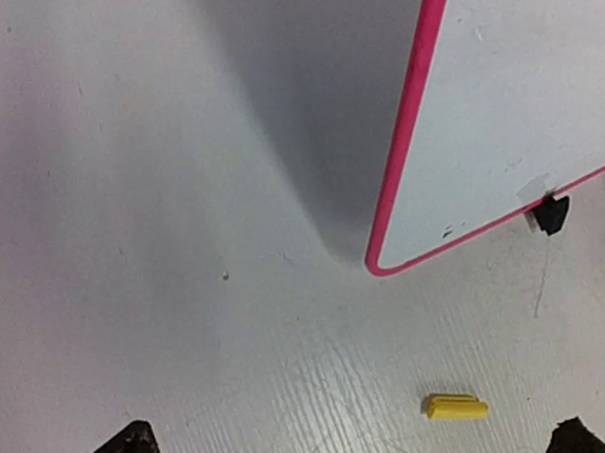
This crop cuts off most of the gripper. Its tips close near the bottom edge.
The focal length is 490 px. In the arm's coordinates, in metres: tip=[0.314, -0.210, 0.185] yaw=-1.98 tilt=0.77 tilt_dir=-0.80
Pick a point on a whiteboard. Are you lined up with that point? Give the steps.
Whiteboard: at (598, 0)
Going straight down, the gripper lands at: (248, 369)
Offset right in the picture ≈ 0.104 m
Offset up in the picture ≈ 0.149 m
Picture right, in the arm's axes = (cos(yaw), sin(yaw)) = (cos(-1.98), sin(-1.98)) = (-0.398, -0.917)
Picture up, in the arm's axes = (-sin(yaw), cos(yaw)) = (0.917, -0.398)
Move = offset right × picture right + offset up × picture up = 0.104 × (-0.398, -0.917) + 0.149 × (0.917, -0.398) = (0.095, -0.155) m
Target = tip + move = (0.314, -0.210) + (0.095, -0.155) = (0.409, -0.365) m
Length of the move = √(0.095² + (-0.155)²) = 0.182 m
Lined up (within 0.02 m)? 0.182 ≥ 0.02, so no
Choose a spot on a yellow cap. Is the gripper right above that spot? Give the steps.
Yellow cap: at (446, 407)
Going straight down, the gripper lands at: (248, 369)
Offset right in the picture ≈ 0.123 m
Offset up in the picture ≈ -0.027 m
Picture right, in the arm's axes = (cos(yaw), sin(yaw)) = (cos(-1.98), sin(-1.98)) = (-0.398, -0.917)
Picture up, in the arm's axes = (-sin(yaw), cos(yaw)) = (0.917, -0.398)
Move = offset right × picture right + offset up × picture up = 0.123 × (-0.398, -0.917) + (-0.027) × (0.917, -0.398) = (-0.074, -0.102) m
Target = tip + move = (0.314, -0.210) + (-0.074, -0.102) = (0.240, -0.312) m
Length of the move = √((-0.074)² + (-0.102)²) = 0.126 m
Lined up (within 0.02 m)? 0.126 ≥ 0.02, so no
